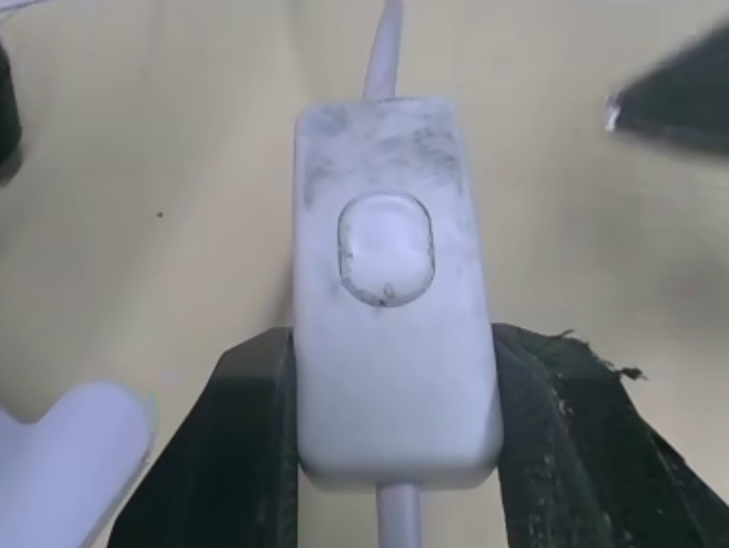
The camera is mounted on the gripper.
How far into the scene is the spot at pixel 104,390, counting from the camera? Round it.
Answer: Close to 0.18 meters.
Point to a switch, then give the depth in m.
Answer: 395,296, 0.09 meters
